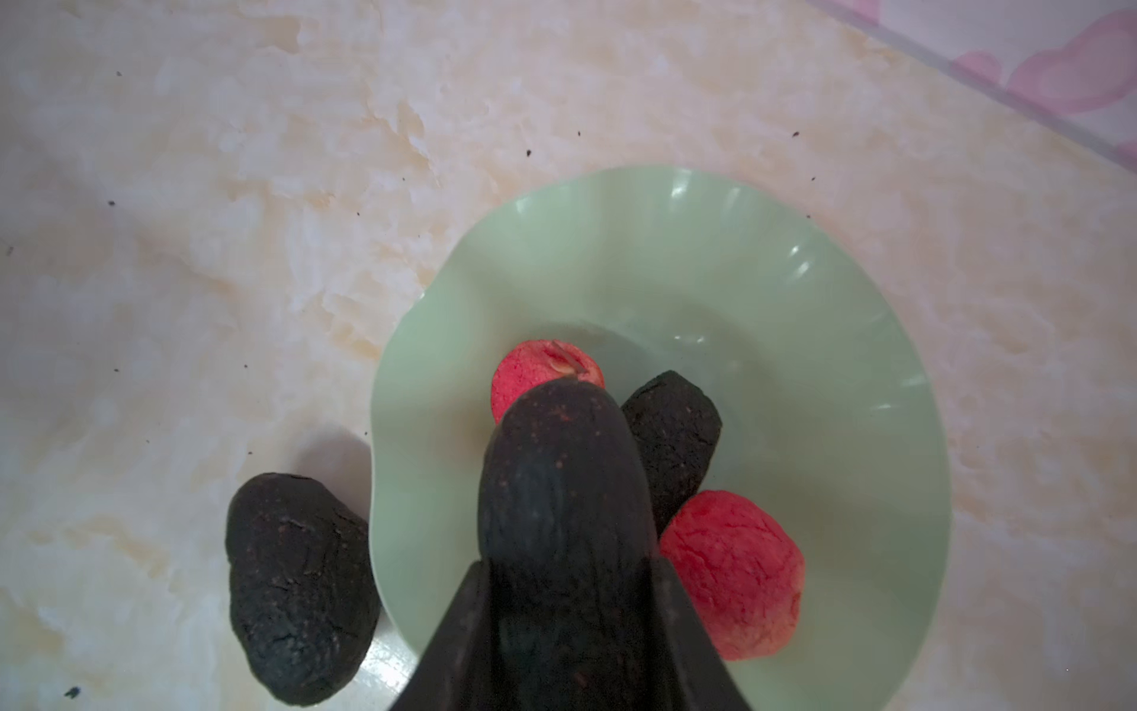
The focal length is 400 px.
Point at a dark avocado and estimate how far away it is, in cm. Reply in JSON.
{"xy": [566, 531], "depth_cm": 8.1}
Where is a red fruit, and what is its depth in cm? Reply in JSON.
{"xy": [542, 361], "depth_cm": 17.5}
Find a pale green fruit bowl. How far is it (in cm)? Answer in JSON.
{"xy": [665, 268], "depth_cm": 20.0}
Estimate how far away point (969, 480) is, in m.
0.21
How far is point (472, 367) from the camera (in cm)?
18.9
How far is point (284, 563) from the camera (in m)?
0.16
